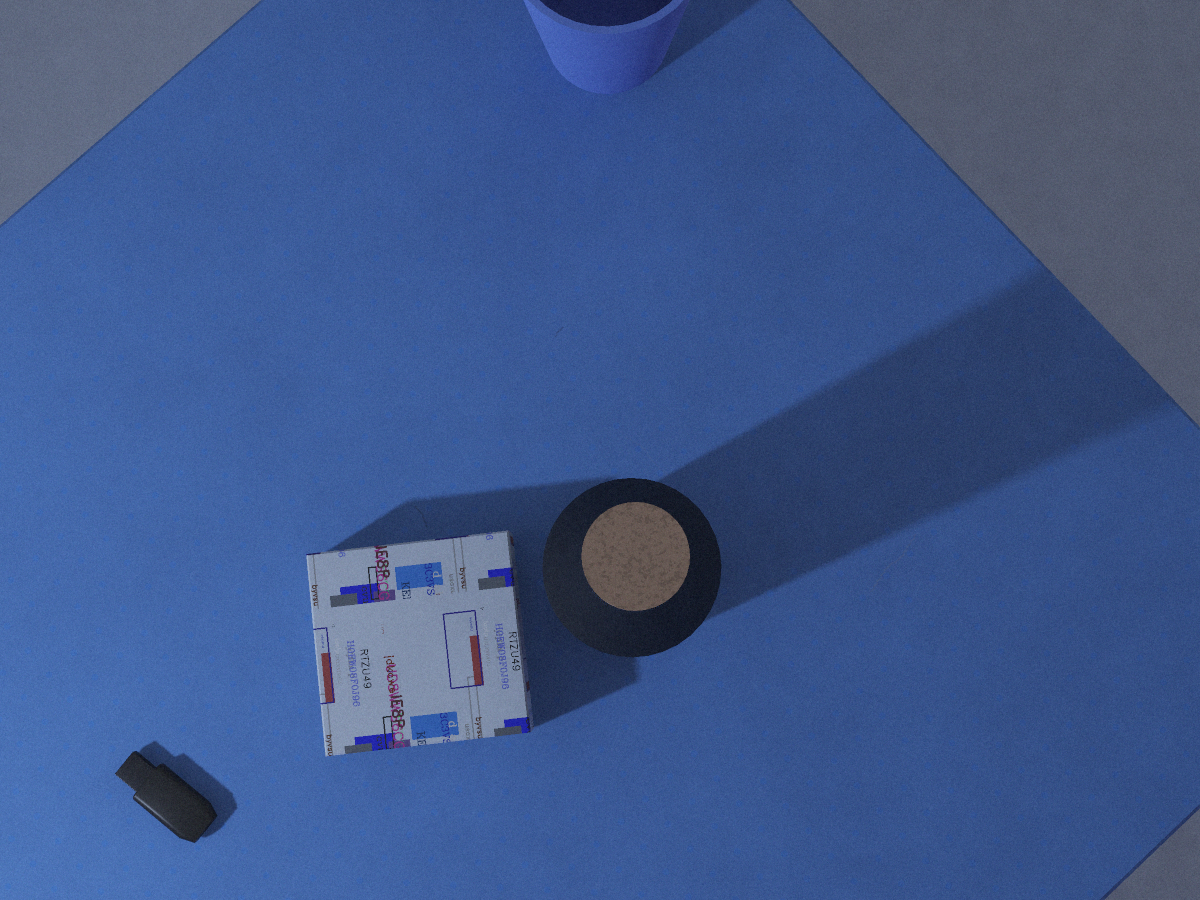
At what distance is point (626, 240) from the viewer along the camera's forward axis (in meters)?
0.681

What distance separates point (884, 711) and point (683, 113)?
270 mm

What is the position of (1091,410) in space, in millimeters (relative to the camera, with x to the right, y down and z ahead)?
(209, -17, 671)

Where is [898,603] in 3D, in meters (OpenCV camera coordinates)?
(0.126, 0.065, 0.663)

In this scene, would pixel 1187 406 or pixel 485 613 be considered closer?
pixel 485 613

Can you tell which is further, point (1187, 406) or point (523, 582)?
point (1187, 406)

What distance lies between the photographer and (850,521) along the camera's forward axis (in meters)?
0.667

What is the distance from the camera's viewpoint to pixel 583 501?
0.522m

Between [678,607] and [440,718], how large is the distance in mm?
171

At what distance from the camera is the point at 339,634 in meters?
0.637

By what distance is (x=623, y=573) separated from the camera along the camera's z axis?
43.5 centimetres

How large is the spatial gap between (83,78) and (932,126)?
33.40 inches

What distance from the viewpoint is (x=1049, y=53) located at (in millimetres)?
1572

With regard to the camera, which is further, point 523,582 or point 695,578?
point 523,582

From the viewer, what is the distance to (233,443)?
2.208 ft

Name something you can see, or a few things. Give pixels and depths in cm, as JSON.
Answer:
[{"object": "bottle", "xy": [631, 567], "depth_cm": 43.5}, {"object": "box", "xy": [419, 643], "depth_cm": 63.6}]

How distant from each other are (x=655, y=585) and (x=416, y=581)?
224 millimetres

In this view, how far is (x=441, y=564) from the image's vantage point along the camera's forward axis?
0.640 metres
